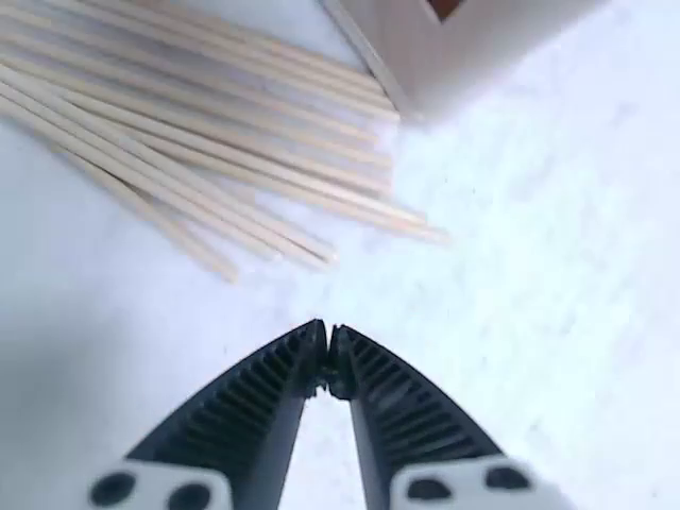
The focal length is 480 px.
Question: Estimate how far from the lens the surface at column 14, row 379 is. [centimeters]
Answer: Around 19.2 cm.

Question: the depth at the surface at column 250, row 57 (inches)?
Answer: Around 8.0 in.

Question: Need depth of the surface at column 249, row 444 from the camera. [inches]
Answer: Around 3.4 in.

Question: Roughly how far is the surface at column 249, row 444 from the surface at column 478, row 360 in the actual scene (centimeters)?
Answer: Around 16.5 cm.

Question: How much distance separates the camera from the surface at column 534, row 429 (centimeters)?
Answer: Around 23.6 cm.

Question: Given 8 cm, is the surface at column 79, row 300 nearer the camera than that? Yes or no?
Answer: No.

